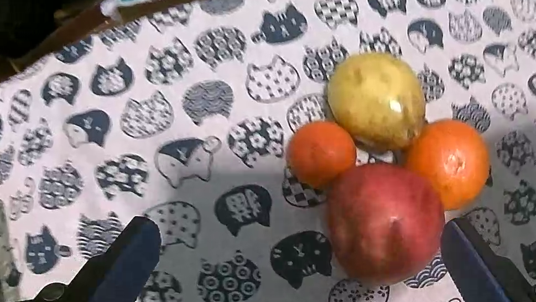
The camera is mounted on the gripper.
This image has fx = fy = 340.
The yellow-green fruit at (x=376, y=95) — how wide is it in reality in meters? Return JSON. -> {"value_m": 0.069}
what is distance of the red apple at (x=385, y=218) to the camera
In meters, please. Return JSON. -> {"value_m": 0.162}
I'm wondering how far the red apple at (x=385, y=218) is from the yellow-green fruit at (x=376, y=95). In meters, please. Return JSON. -> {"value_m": 0.076}
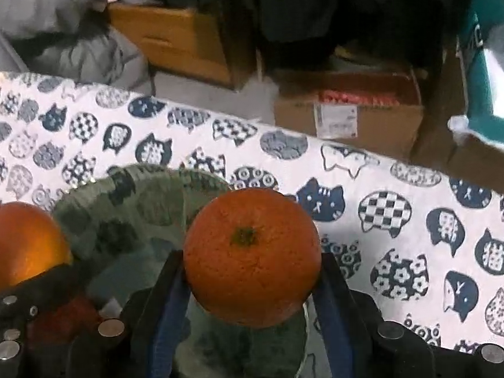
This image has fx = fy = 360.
The large orange at (x=251, y=249) — how wide is it in reality in meters? Return JSON. -> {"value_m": 0.040}
what is distance of the teal box to the camera
In meters, please. Return JSON. -> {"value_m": 0.395}
I'm wondering how far the teal box at (x=489, y=8) is from the large orange at (x=251, y=249). In meters, please. Return JSON. -> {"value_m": 0.527}
